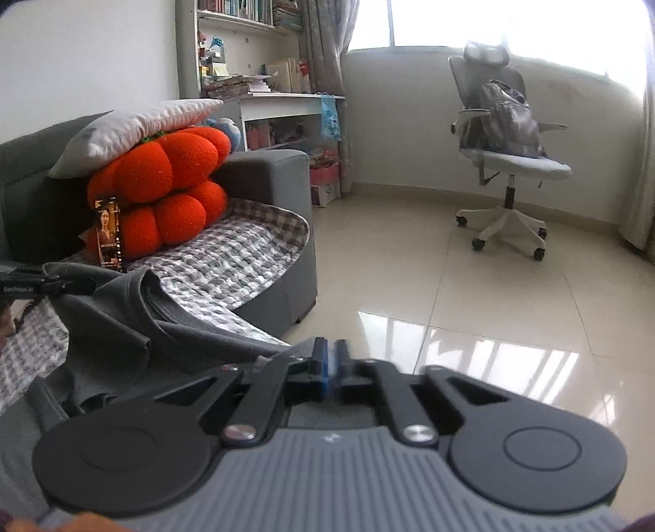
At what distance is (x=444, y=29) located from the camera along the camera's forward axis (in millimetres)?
1501

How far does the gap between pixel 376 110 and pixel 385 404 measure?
87.67 inches

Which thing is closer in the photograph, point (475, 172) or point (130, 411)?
point (130, 411)

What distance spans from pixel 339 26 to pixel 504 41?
45.06 inches

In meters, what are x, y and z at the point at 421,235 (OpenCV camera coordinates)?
(0.478, -0.189, 1.545)

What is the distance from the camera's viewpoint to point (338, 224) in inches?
68.73

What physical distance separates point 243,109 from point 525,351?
140.2 cm

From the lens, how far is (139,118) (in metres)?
0.497

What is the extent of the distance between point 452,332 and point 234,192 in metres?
0.763

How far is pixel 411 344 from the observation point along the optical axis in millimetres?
864

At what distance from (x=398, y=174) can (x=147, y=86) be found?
1.709 metres

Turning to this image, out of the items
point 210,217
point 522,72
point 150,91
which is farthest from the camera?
point 522,72

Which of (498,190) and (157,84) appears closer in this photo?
(157,84)

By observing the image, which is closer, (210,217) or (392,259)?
(210,217)

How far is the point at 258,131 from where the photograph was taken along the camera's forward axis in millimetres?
1538

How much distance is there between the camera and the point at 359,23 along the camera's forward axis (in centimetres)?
168.6

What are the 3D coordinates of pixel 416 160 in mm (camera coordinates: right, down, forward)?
(609, -784, 1974)

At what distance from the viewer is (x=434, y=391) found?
0.069m

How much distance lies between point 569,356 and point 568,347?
0.140 ft

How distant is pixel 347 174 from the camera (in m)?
2.093

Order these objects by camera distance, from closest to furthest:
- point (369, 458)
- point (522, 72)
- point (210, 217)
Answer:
point (369, 458) → point (210, 217) → point (522, 72)

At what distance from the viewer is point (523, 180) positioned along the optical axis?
1686 mm

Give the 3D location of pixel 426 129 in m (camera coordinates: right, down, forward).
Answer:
(0.660, -0.980, 1.849)
